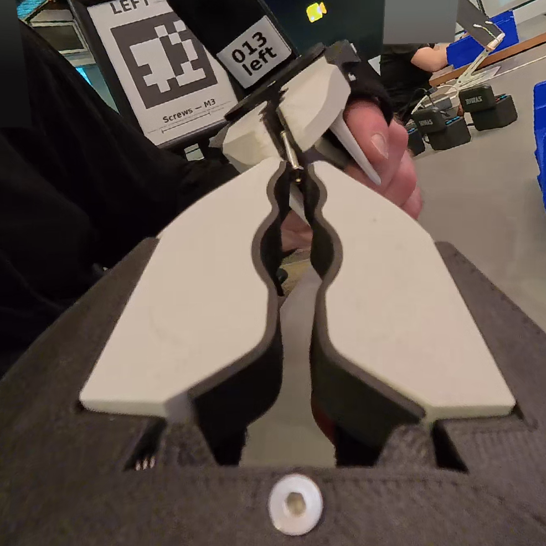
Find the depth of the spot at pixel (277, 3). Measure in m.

3.73 metres

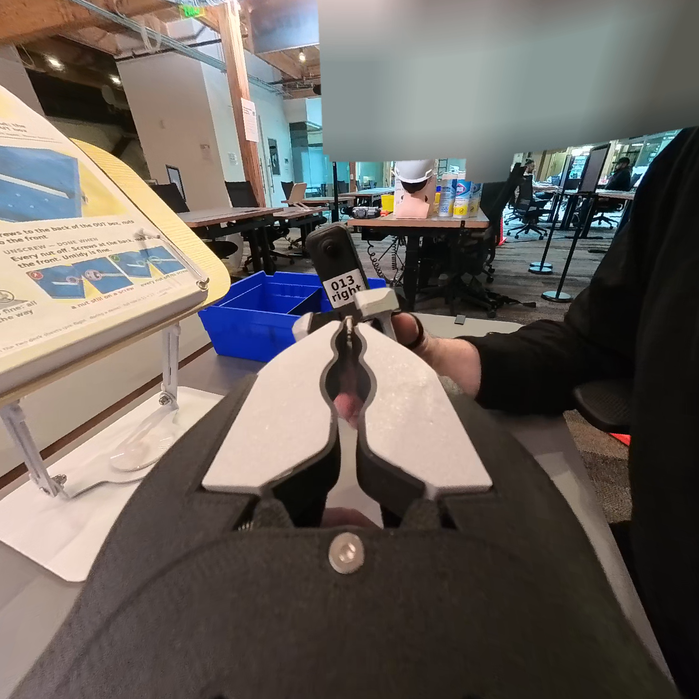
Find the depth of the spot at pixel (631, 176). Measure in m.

4.73 metres

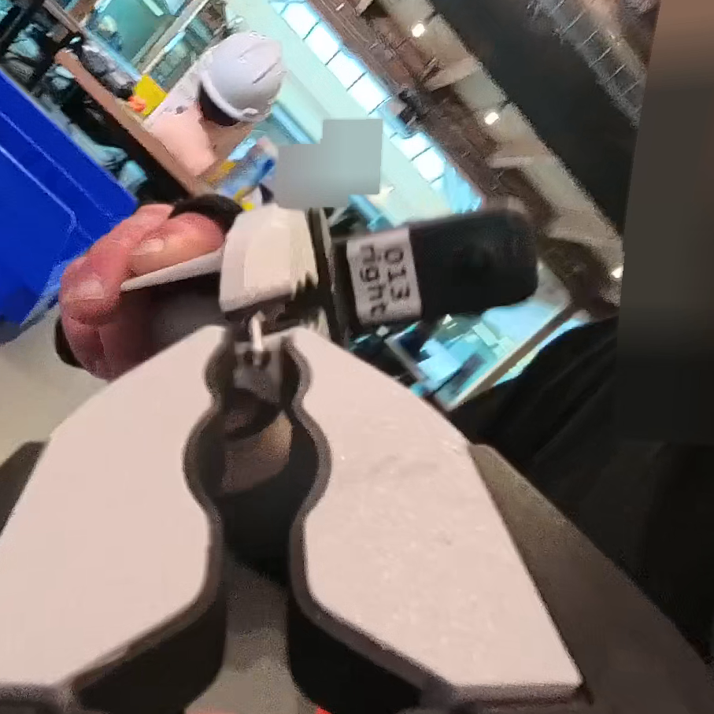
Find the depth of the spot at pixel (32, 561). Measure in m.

0.07 metres

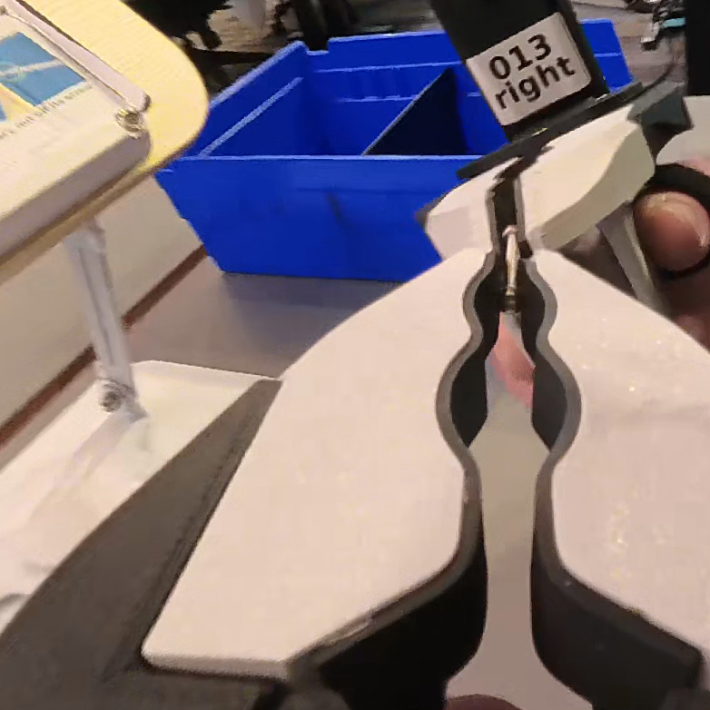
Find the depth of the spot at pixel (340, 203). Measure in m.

0.47 metres

